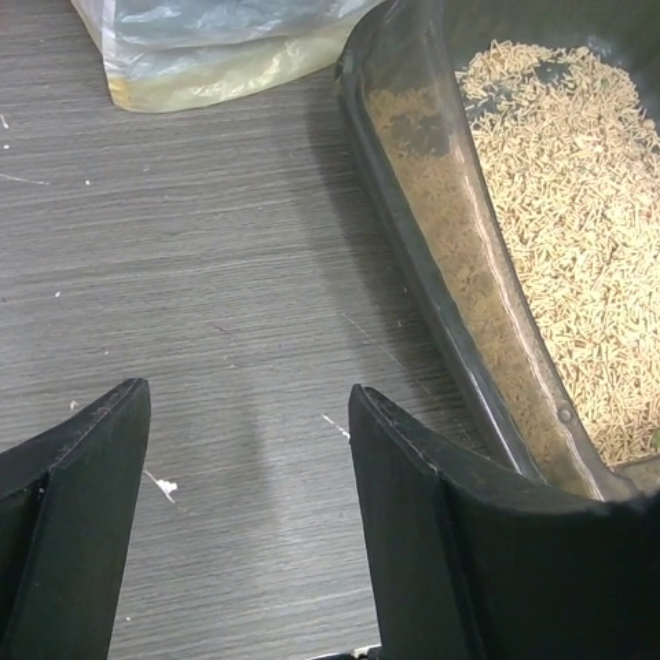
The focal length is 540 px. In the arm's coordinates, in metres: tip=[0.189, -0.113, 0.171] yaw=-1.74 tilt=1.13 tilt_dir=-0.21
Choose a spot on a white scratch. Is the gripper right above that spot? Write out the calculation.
White scratch: pixel (167, 487)
Going straight down, the gripper lands at: (221, 432)
Offset right in the picture ~ -0.029 m
Offset up in the picture ~ -0.030 m
Picture right, in the arm's axes = (cos(yaw), sin(yaw)) = (cos(-1.74), sin(-1.74)) = (-0.168, -0.986)
Picture up, in the arm's axes = (-sin(yaw), cos(yaw)) = (0.986, -0.168)
Move = offset right * picture right + offset up * picture up = -0.029 * (-0.168, -0.986) + (-0.030) * (0.986, -0.168) = (-0.025, 0.034) m
Target = tip + move = (0.189, -0.113) + (-0.025, 0.034) = (0.164, -0.079) m
Length of the move = sqrt((-0.025)**2 + 0.034**2) = 0.042 m
Lined up (within 0.02 m)? 0.042 >= 0.02, so no
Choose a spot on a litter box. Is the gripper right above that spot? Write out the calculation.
Litter box: pixel (409, 44)
Going straight down, the gripper lands at: (221, 432)
Offset right in the picture ~ 0.076 m
Offset up in the picture ~ 0.171 m
Picture right, in the arm's axes = (cos(yaw), sin(yaw)) = (cos(-1.74), sin(-1.74)) = (-0.168, -0.986)
Picture up, in the arm's axes = (-sin(yaw), cos(yaw)) = (0.986, -0.168)
Move = offset right * picture right + offset up * picture up = 0.076 * (-0.168, -0.986) + 0.171 * (0.986, -0.168) = (0.156, -0.104) m
Target = tip + move = (0.189, -0.113) + (0.156, -0.104) = (0.345, -0.217) m
Length of the move = sqrt(0.156**2 + (-0.104)**2) = 0.187 m
Lined up (within 0.02 m)? 0.187 >= 0.02, so no
